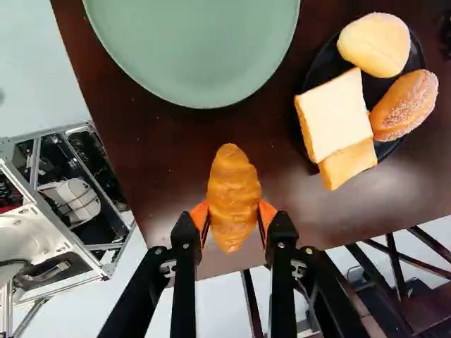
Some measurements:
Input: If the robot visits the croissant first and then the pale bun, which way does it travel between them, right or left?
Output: Right
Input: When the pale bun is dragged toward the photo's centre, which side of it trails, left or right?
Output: Right
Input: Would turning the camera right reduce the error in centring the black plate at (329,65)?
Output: Yes
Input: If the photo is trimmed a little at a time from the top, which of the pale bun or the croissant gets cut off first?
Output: The pale bun
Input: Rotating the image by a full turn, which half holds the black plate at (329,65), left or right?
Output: Right
